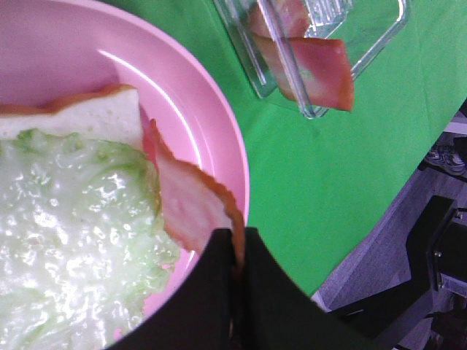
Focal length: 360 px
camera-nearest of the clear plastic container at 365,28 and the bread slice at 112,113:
the bread slice
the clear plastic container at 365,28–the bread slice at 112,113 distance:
8.2 inches
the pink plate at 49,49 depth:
6.0 inches
